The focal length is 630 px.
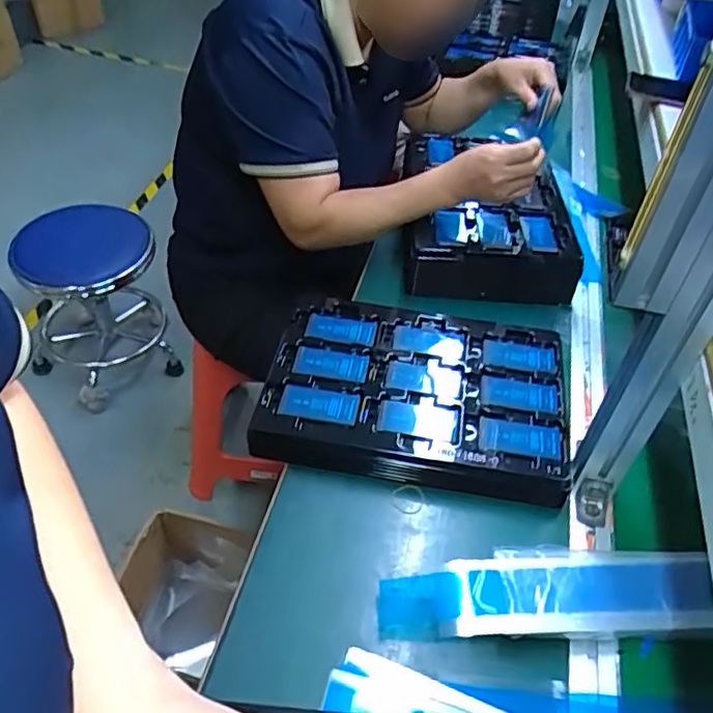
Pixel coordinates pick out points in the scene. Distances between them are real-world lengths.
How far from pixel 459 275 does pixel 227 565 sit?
656 mm

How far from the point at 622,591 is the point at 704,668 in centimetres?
8.9

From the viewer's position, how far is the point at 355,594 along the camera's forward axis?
57.2cm

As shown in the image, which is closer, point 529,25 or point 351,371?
point 351,371

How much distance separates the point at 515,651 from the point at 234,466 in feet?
2.909

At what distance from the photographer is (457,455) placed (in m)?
0.640

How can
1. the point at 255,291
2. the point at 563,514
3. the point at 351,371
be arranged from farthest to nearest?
the point at 255,291
the point at 351,371
the point at 563,514

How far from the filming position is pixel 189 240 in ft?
3.382

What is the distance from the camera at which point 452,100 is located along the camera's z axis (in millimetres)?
1102

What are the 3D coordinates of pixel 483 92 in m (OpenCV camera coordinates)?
(0.215, -0.447, 1.067)

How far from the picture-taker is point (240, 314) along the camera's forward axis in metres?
1.053

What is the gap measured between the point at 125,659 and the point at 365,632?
32.9 cm

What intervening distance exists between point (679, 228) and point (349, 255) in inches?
20.90

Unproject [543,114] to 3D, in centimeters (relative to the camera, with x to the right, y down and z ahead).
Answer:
(27.2, -35.2, 91.7)

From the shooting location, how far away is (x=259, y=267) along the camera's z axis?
3.266ft

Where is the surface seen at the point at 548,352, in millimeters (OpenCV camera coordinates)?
(227, -4, 745)

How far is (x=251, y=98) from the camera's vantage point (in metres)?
0.821

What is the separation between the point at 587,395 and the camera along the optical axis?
29.92 inches

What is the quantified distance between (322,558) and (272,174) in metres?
0.516

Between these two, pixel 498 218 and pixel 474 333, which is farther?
pixel 498 218

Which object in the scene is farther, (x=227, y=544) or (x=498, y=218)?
(x=227, y=544)

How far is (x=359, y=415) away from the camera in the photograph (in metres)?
0.679

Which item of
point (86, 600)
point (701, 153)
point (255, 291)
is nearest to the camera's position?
point (86, 600)
